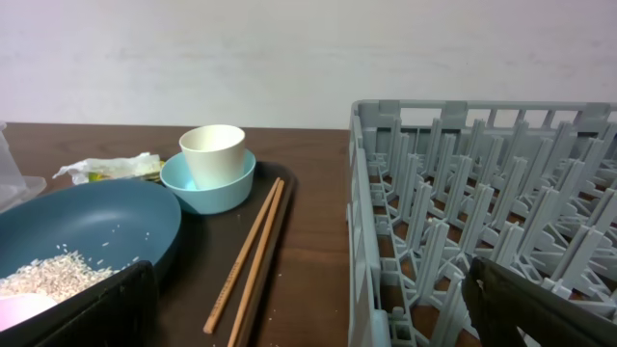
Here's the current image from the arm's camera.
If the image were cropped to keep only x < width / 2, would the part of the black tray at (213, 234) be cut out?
no
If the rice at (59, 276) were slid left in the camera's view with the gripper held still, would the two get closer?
no
